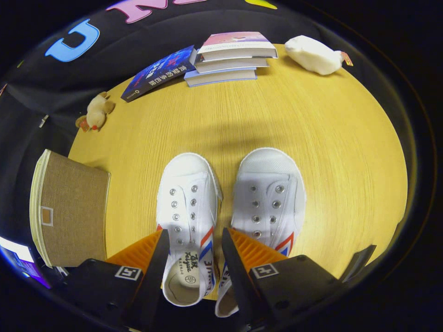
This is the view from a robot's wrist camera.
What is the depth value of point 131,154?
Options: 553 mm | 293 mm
293 mm

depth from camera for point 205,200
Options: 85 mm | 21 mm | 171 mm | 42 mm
171 mm

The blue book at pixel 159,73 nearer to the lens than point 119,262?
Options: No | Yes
No

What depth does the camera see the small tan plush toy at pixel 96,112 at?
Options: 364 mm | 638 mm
364 mm

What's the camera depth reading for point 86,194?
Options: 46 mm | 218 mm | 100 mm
218 mm

